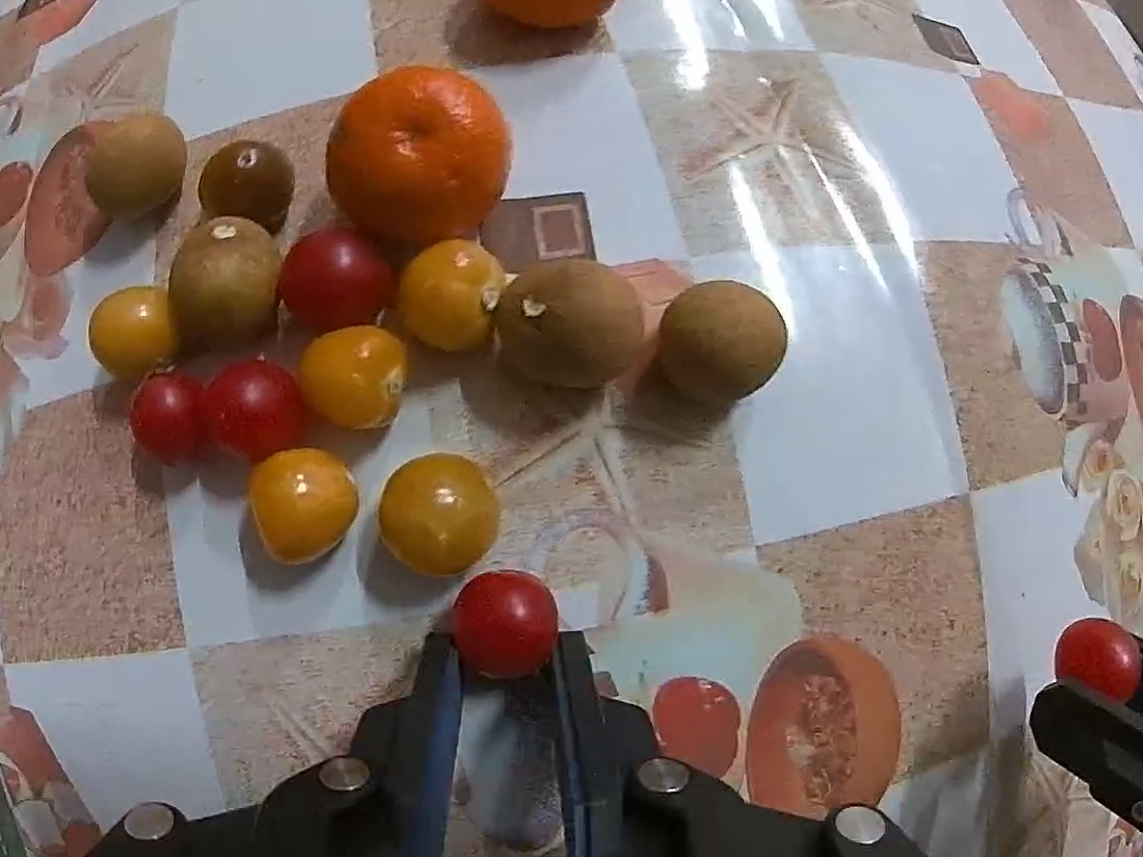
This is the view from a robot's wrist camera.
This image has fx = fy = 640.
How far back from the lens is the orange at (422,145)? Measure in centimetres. 11.1
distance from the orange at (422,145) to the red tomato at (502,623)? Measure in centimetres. 9.1
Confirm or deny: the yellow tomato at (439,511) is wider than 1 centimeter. yes
